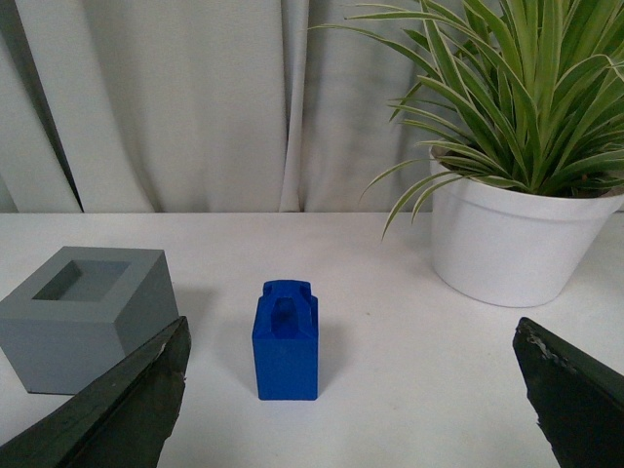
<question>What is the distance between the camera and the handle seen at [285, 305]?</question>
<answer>Close to 28.0 centimeters.</answer>
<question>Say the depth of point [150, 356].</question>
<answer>Roughly 7.9 centimeters from the viewpoint.</answer>
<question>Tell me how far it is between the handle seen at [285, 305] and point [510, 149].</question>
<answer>Roughly 26.0 centimeters in a straight line.</answer>
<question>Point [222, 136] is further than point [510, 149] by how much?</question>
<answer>The gap is 14.7 centimeters.</answer>
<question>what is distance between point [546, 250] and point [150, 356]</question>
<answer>Estimated: 36.4 centimeters.</answer>
